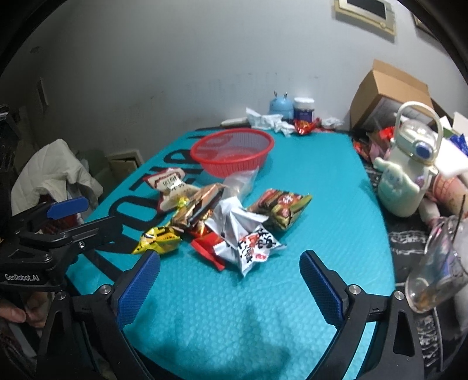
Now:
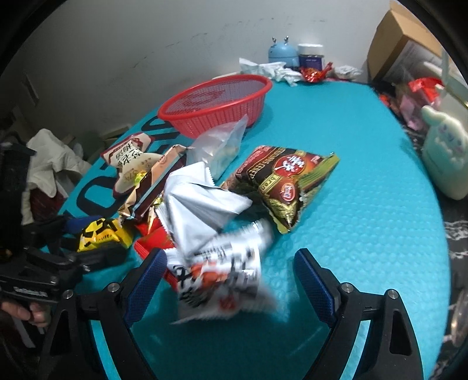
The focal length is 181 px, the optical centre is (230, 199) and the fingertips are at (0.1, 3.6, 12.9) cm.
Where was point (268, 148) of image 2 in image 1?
[273, 190]
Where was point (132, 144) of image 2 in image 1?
[176, 176]
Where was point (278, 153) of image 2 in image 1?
[279, 194]
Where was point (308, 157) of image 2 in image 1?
[295, 196]
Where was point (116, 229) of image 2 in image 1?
[175, 233]
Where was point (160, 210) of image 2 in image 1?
[209, 222]
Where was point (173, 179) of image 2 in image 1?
[226, 204]
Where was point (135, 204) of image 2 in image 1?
[190, 218]
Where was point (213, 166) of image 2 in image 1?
[238, 198]
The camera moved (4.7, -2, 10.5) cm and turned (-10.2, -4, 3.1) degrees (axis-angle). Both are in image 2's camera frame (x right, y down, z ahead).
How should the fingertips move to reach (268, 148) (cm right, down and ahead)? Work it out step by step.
In image 1: (273, 190)
Lens distortion: too large to triangulate
Depth by eye ≈ 13.0 cm
Right of the camera ≈ 2.8 cm
Down from the camera ≈ -3.8 cm
Offset = (right, down, depth) - fingertips = (2.8, -3.8, 13.0) - (0.1, 3.6, 12.9) = (2.7, -7.4, 0.1) cm
Between the fingers? no
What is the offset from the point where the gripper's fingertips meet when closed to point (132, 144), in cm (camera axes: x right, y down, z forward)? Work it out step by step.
In image 1: (176, 176)
Lens distortion: too large to triangulate
Depth by eye ≈ 19.4 cm
Right of the camera ≈ -12.3 cm
Down from the camera ≈ -6.9 cm
Offset = (right, down, depth) - fingertips = (-12.3, -6.9, 19.4) - (0.1, 3.6, 12.9) = (-12.4, -10.5, 6.5) cm
Between the fingers? no
